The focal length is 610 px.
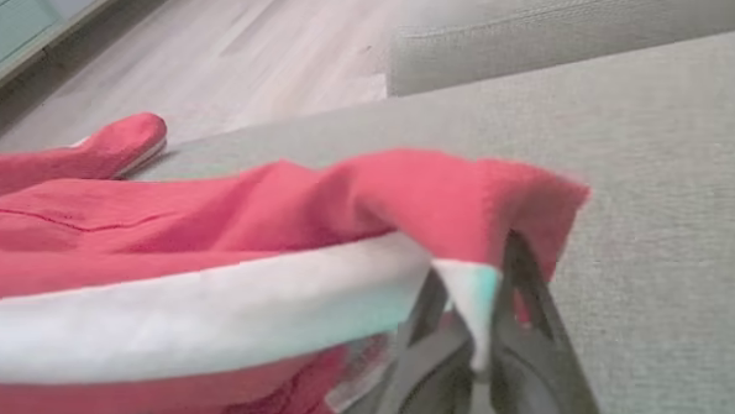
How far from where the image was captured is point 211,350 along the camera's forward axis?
0.121 m

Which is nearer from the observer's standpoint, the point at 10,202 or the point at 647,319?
the point at 647,319

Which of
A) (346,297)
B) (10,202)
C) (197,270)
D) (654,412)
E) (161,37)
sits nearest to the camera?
(346,297)

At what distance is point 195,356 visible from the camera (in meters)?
0.123

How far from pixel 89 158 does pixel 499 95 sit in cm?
30.8

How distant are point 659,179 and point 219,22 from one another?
216.6cm

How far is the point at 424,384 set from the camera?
0.074 metres

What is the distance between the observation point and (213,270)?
0.407ft

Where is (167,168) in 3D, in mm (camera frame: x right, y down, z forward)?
(-148, -29, 492)

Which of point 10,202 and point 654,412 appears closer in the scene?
point 654,412

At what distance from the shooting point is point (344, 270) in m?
0.113

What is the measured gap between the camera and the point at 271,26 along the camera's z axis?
77.09 inches

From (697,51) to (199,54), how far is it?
1.885m

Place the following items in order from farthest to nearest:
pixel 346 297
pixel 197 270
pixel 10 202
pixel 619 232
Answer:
pixel 10 202 > pixel 619 232 > pixel 197 270 > pixel 346 297

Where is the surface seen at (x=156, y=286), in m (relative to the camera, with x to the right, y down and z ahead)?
(-0.040, 0.015, 0.127)

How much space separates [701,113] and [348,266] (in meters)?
0.226

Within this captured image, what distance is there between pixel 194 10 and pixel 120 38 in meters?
0.328

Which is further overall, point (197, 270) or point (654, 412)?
point (654, 412)

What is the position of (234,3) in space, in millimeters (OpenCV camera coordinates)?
(-482, -752, 2354)

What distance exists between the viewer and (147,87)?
1971mm

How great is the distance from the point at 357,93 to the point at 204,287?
4.119ft

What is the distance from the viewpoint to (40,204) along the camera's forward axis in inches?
11.26

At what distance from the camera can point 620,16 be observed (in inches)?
19.28
